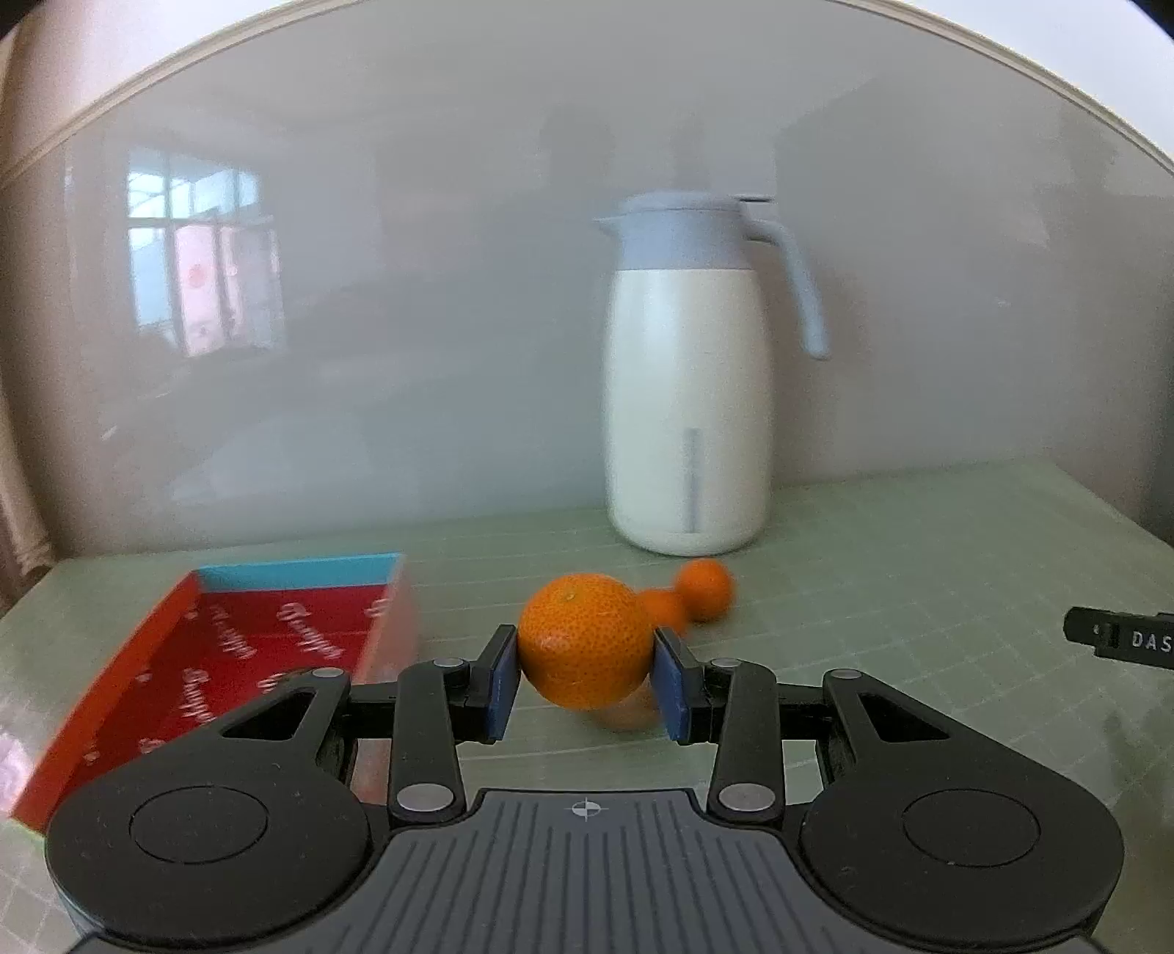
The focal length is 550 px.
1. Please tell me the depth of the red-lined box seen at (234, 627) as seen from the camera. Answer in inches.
Depth: 13.2 inches.
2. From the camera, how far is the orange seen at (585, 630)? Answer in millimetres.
125 millimetres.
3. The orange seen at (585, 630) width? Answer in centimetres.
I'd estimate 3.3 centimetres.
